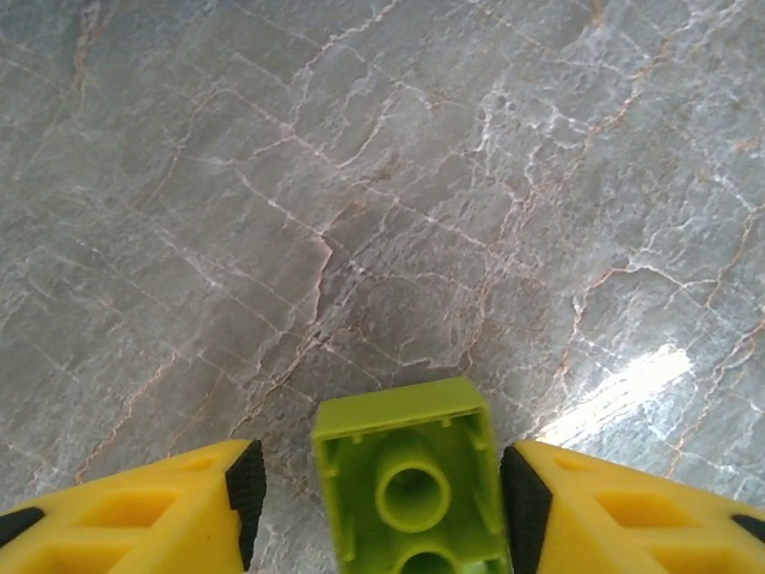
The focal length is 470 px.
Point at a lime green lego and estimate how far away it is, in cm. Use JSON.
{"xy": [404, 455], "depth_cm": 8.1}
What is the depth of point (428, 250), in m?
0.104
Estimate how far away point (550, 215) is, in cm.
10.4
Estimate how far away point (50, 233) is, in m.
0.101
